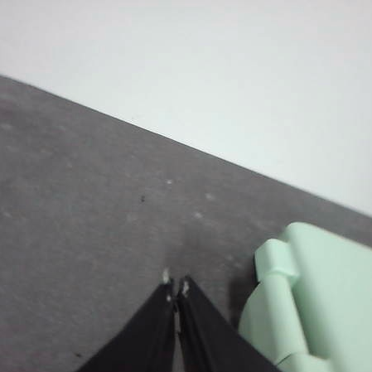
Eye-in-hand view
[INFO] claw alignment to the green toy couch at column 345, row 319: right 10.9 cm, down 8.8 cm
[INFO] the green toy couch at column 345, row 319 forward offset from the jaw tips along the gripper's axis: 8.8 cm
